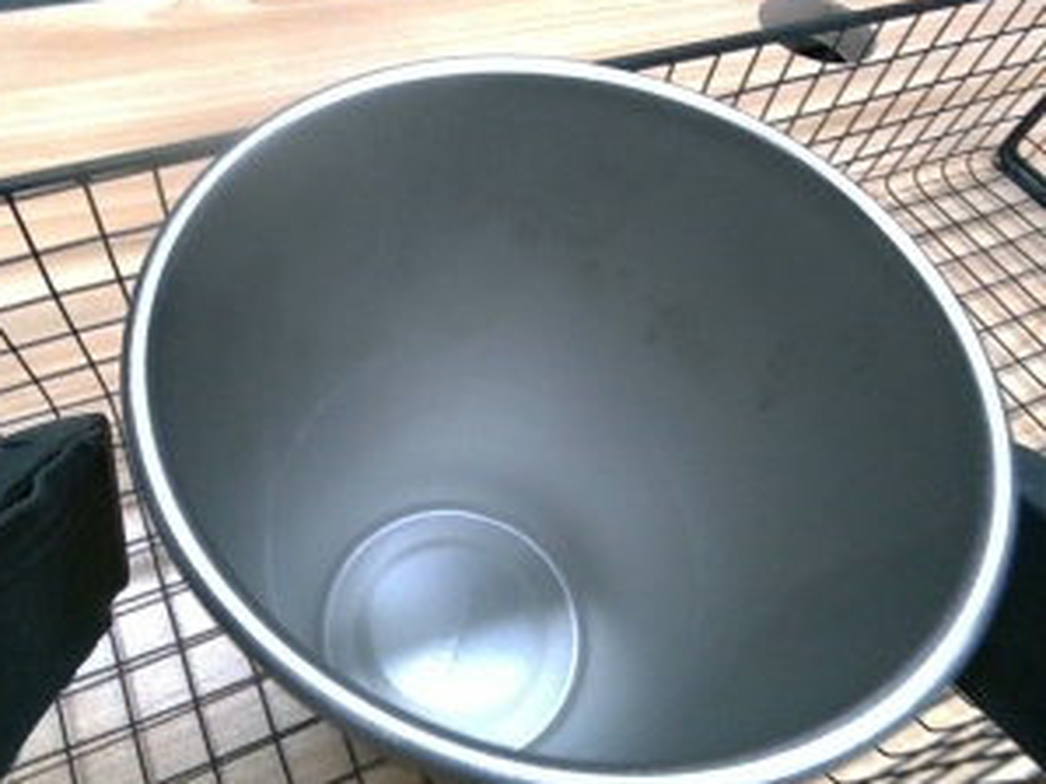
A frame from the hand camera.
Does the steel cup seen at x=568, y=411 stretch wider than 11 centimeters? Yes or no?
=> No
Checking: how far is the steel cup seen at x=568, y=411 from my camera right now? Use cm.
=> 13.6 centimeters
